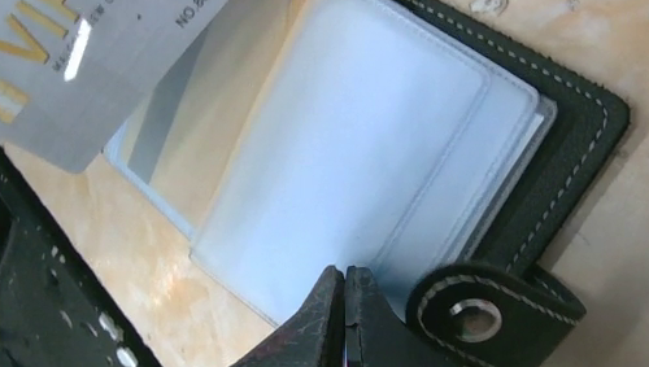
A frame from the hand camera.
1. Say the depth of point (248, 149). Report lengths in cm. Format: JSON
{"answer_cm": 16.8}
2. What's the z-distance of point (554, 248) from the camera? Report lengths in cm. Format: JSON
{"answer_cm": 12.5}
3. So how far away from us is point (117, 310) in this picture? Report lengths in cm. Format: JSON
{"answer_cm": 22.9}
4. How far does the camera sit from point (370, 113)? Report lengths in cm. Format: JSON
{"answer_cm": 14.3}
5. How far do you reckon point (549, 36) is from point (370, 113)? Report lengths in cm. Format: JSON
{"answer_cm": 4.6}
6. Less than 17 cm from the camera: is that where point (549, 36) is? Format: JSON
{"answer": true}
